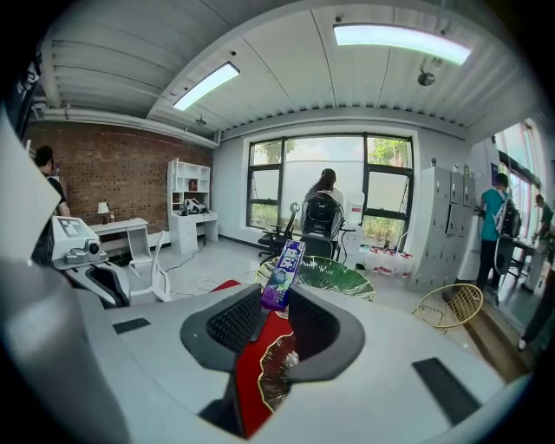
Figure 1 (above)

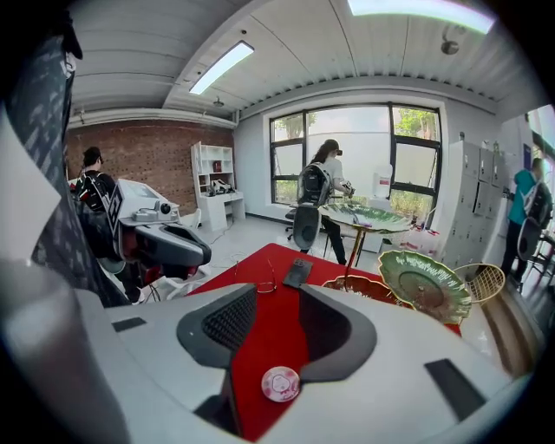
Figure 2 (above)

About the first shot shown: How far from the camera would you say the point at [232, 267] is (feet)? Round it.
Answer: 7 ft
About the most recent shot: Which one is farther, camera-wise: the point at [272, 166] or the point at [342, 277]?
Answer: the point at [272, 166]
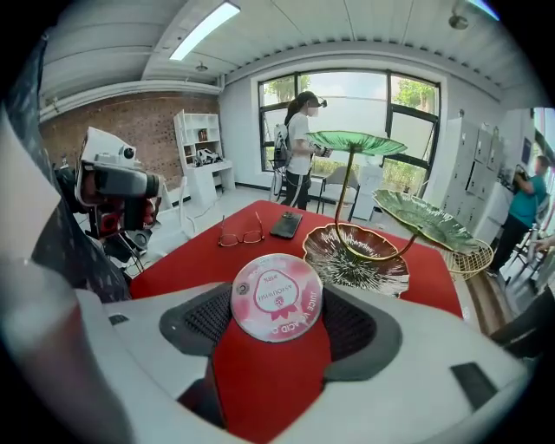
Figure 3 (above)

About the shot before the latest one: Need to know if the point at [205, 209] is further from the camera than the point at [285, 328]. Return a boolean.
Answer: true
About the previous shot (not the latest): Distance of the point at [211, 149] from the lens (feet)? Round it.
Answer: 9 ft
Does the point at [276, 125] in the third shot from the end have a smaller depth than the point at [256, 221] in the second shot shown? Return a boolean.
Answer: true
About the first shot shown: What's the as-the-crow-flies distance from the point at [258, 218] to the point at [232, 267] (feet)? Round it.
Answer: 5 ft
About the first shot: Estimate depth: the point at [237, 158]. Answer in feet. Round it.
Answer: 10 ft
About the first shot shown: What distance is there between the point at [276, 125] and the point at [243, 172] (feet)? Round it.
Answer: 4 ft
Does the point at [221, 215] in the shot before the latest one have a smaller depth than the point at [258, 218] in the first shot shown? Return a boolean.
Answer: true
